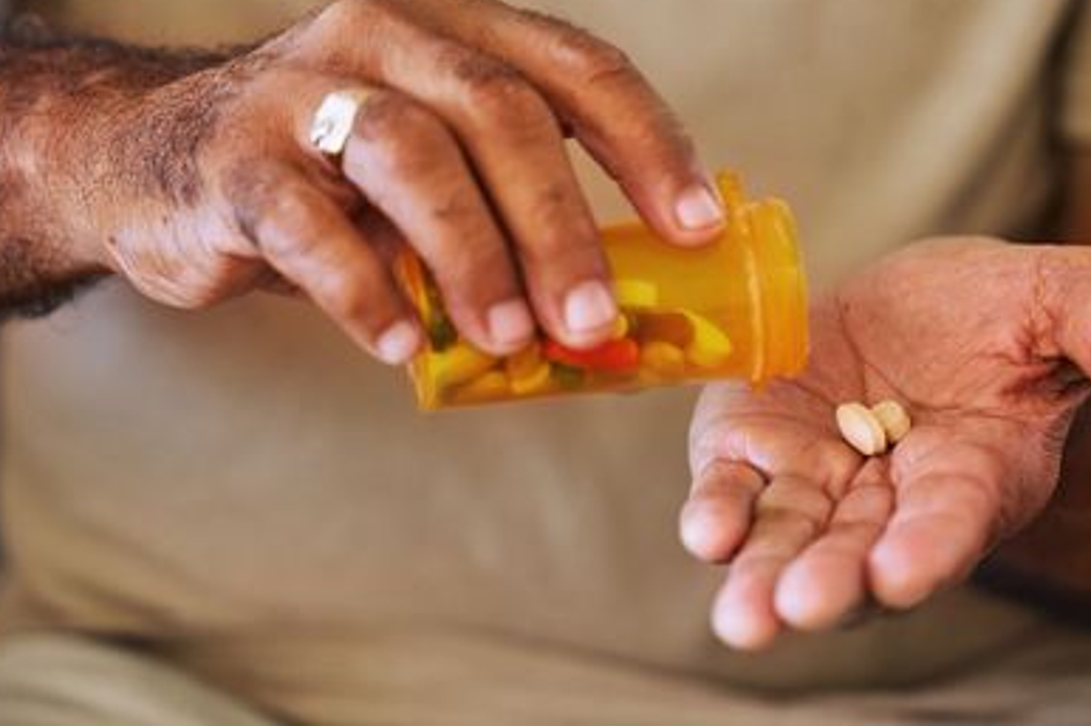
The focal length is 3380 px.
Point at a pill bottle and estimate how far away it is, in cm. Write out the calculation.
Pixel: (654, 317)
Opposite edges: (411, 374), (804, 278)
Size in pixels = √((804 − 411)² + (374 − 278)²) = 405 px
True size ≈ 7.1 cm
Depth = focal length × true size ÷ size in pixels = 3380 × 7.1 ÷ 405 = 59.3 cm
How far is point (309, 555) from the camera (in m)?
0.782
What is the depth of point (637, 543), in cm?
78.7
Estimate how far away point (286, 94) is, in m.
0.565
